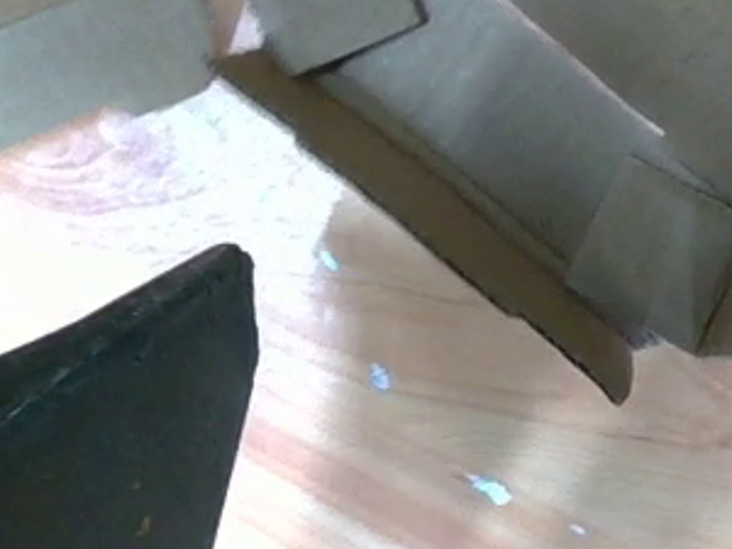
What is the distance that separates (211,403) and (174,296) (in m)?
0.02

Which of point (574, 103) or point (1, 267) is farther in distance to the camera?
point (1, 267)

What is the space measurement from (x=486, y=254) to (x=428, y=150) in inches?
0.75

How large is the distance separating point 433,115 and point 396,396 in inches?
1.89

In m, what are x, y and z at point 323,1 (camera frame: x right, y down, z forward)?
(-0.006, -0.040, 0.153)

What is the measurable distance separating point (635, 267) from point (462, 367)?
39 mm

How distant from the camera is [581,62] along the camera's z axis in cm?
14.3

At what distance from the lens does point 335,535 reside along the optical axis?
18.6cm

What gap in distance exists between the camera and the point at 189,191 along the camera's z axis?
0.587 feet

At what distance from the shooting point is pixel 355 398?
7.08 inches

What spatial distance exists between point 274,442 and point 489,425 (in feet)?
0.12

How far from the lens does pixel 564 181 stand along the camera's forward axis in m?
0.15

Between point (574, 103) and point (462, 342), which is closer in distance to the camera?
point (574, 103)

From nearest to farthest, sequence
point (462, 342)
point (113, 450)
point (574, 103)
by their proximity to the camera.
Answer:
1. point (113, 450)
2. point (574, 103)
3. point (462, 342)

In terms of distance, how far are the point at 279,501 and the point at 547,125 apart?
8.0cm

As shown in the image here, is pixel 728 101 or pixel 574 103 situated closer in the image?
pixel 728 101

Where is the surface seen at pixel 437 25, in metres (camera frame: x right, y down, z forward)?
(0.011, -0.037, 0.155)

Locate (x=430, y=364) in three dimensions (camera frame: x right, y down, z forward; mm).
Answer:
(11, 15, 176)

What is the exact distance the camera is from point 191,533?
133mm

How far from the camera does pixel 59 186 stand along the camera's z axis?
18.4 cm

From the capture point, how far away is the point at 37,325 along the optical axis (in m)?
0.19

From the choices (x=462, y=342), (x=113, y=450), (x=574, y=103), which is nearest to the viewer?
(x=113, y=450)

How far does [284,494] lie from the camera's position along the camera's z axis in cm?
18.7
